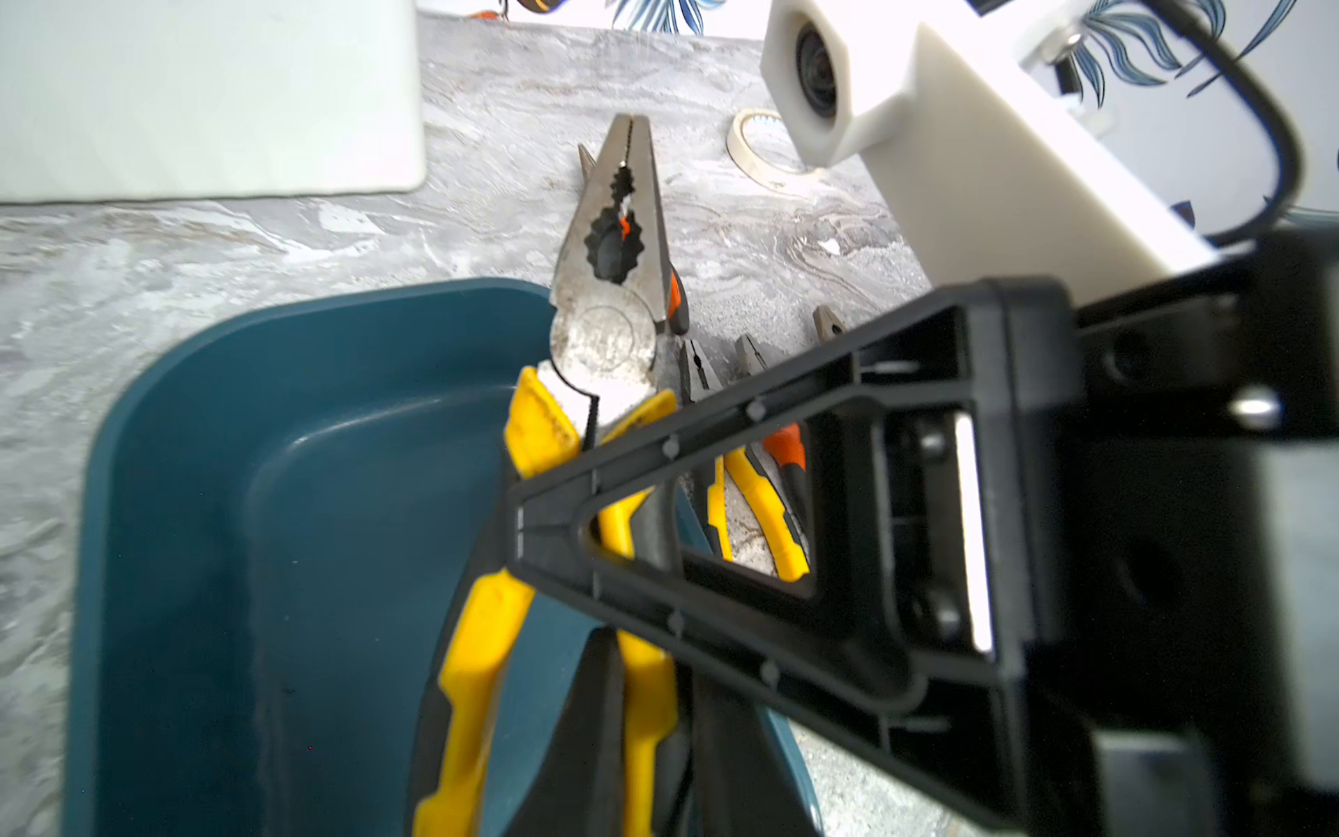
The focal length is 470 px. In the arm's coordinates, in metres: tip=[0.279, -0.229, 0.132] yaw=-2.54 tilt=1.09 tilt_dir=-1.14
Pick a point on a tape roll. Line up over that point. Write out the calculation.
Tape roll: pixel (788, 181)
Spot straight below the gripper: (660, 657)
Offset right in the image ~ 0.150 m
Offset up in the image ~ 0.364 m
Image right, in the arm's axes = (cos(yaw), sin(yaw)) = (cos(-2.54), sin(-2.54)) = (-0.824, -0.566)
Image up, in the arm's axes = (-sin(yaw), cos(yaw)) = (0.566, -0.824)
Move = offset right * image right + offset up * image up = 0.150 * (-0.824, -0.566) + 0.364 * (0.566, -0.824) = (0.082, -0.385) m
New position = tip + move = (0.279, -0.229) + (0.082, -0.385) = (0.361, -0.614) m
Length of the move = sqrt(0.082**2 + (-0.385)**2) = 0.394 m
Lined up already (within 0.02 m)? 0.394 >= 0.02, so no
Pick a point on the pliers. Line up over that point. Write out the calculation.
Pliers: pixel (774, 507)
Spot straight below the gripper: (660, 657)
Offset right in the image ~ 0.093 m
Offset up in the image ~ 0.077 m
Image right, in the arm's axes = (cos(yaw), sin(yaw)) = (cos(-2.54), sin(-2.54)) = (-0.824, -0.566)
Image up, in the arm's axes = (-sin(yaw), cos(yaw)) = (0.566, -0.824)
Move = offset right * image right + offset up * image up = 0.093 * (-0.824, -0.566) + 0.077 * (0.566, -0.824) = (-0.033, -0.116) m
New position = tip + move = (0.279, -0.229) + (-0.033, -0.116) = (0.246, -0.345) m
Length of the move = sqrt((-0.033)**2 + (-0.116)**2) = 0.121 m
Lined up already (within 0.02 m)? 0.121 >= 0.02, so no
